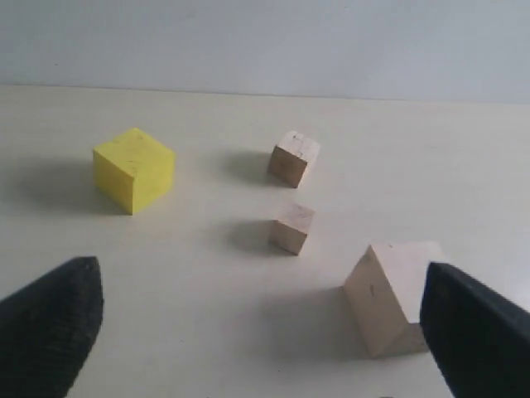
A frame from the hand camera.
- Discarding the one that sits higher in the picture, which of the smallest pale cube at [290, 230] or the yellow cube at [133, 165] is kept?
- the smallest pale cube
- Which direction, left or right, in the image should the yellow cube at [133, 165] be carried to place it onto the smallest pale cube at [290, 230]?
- right
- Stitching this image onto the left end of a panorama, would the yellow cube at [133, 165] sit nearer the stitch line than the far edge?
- no
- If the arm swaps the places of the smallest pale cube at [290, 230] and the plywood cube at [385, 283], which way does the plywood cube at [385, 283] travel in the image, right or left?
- left
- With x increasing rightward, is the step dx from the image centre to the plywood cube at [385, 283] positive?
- yes
